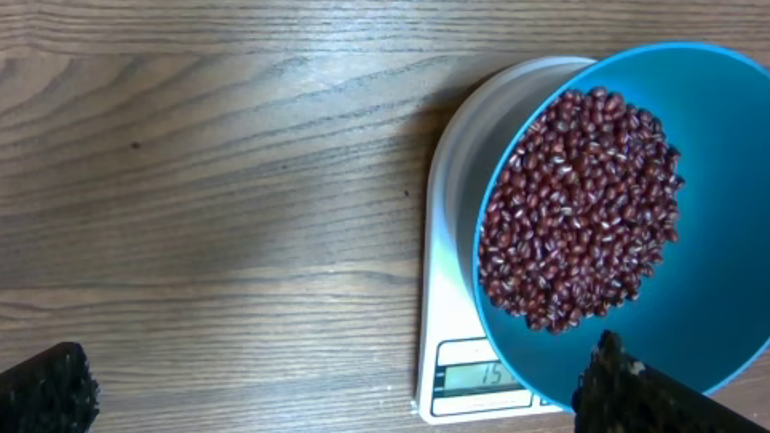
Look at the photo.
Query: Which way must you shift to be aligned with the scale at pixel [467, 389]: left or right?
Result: right
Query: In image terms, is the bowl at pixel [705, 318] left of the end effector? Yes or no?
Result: no
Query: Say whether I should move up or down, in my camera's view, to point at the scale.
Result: down
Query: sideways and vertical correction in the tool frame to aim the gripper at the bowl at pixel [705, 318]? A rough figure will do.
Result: 0.19 meters to the right, 0.10 meters down
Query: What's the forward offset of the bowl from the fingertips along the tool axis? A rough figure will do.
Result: about 0.14 meters
